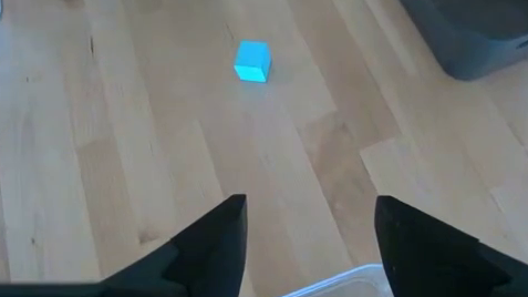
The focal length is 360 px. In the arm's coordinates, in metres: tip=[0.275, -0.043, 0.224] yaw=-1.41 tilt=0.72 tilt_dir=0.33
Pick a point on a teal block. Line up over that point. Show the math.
Teal block: pixel (251, 63)
Going straight down, the gripper lands at: (322, 266)
Offset right in the image ≈ -0.064 m
Offset up in the image ≈ 0.198 m
Image right, in the arm's axes = (cos(yaw), sin(yaw)) = (cos(-1.41), sin(-1.41)) = (0.160, -0.987)
Image up, in the arm's axes = (-sin(yaw), cos(yaw)) = (0.987, 0.160)
Move = offset right · image right + offset up · image up = -0.064 · (0.160, -0.987) + 0.198 · (0.987, 0.160) = (0.185, 0.095) m
New position = tip + move = (0.275, -0.043) + (0.185, 0.095) = (0.460, 0.052) m
Distance to move = √(0.185² + 0.095²) = 0.208 m
Lined up before the move (within 0.02 m)? 0.208 ≥ 0.02, so no
